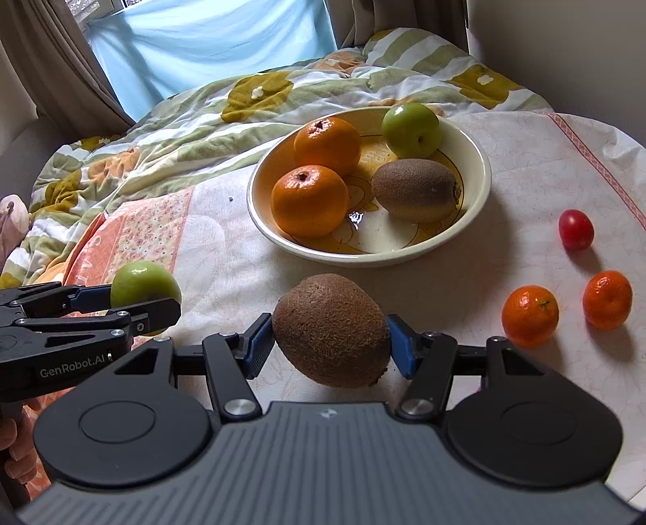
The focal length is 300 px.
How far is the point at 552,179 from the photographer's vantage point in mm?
227

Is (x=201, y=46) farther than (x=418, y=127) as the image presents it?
Yes

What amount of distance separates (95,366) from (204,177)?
0.703m

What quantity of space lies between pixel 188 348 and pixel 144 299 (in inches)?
4.24

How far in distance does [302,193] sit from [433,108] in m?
0.585

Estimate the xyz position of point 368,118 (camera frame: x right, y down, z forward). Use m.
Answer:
(0.044, -0.139, 0.299)

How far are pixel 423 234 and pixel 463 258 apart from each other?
35 millimetres

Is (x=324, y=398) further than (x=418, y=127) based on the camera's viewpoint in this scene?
No

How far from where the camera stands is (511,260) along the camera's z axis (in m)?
0.191

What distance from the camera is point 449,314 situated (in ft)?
0.589

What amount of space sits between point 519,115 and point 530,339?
0.988ft

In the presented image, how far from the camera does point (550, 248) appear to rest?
187 millimetres

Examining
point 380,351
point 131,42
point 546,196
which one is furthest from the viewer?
point 131,42

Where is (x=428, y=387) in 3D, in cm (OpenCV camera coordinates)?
(2.4, 3.3, 6.4)

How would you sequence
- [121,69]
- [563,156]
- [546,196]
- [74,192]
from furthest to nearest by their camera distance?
[121,69] → [74,192] → [563,156] → [546,196]

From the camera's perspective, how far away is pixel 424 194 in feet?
0.657

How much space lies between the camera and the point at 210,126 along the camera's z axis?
85.4 cm

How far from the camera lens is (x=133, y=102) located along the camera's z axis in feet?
4.121

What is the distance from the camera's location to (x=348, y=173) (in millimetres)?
263

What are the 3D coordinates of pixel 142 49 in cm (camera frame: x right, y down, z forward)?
(-92.8, -100.2, 105.6)

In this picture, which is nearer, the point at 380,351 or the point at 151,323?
the point at 380,351

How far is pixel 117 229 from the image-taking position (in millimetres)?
328

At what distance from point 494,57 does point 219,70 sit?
4.203 ft
